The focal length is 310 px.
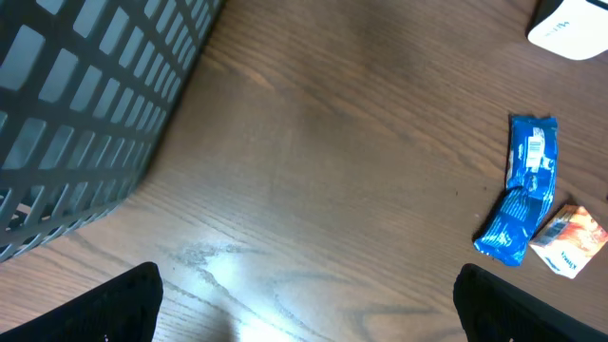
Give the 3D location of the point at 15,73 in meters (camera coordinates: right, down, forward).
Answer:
(-0.123, -0.042, 0.130)

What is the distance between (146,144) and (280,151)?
0.143m

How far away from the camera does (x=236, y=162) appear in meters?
0.360

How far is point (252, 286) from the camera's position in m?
0.360

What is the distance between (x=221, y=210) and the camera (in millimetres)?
358

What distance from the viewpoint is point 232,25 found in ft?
1.187

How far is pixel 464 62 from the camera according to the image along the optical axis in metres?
0.390

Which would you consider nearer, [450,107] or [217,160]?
[217,160]

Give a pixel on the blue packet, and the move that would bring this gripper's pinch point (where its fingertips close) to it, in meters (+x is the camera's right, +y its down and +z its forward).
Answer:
(522, 190), offset (0.267, -0.011, 0.280)

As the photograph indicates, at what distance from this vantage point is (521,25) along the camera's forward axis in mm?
398

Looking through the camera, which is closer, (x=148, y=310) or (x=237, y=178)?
(x=148, y=310)

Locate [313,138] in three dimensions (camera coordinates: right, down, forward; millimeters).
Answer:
(9, -40, 369)

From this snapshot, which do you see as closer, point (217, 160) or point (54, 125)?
point (54, 125)

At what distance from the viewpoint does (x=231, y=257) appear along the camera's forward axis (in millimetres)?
358

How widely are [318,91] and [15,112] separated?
0.284 metres

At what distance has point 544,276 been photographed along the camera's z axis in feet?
1.294

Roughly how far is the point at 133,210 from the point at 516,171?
1.503 ft

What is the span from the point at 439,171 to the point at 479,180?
5.5cm
